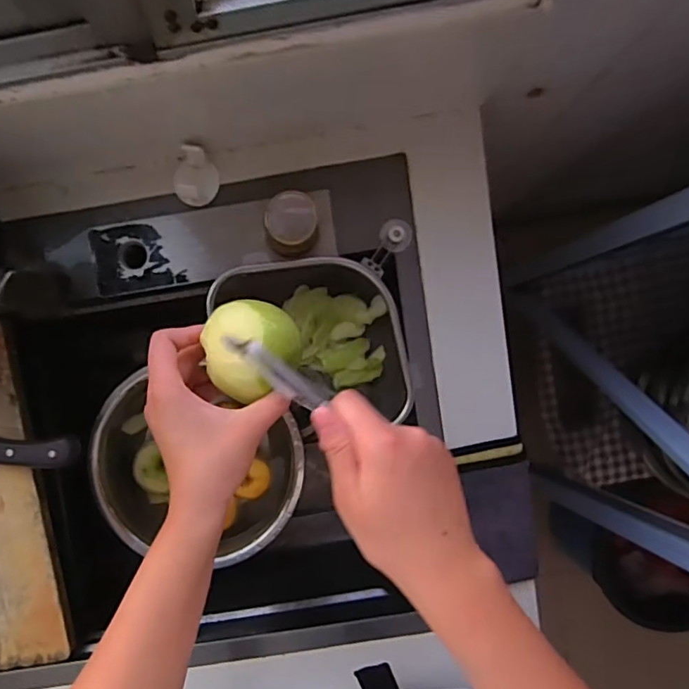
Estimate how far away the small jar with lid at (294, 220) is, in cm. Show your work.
Edges: (290, 190), (290, 257)
True size ≈ 5.9 cm
Size in the image = 257 − 190 = 67 px
Focal length ≈ 550 px
Depth = focal length × true size / size in the image = 550 × 5.9 / 67 = 48.4 cm
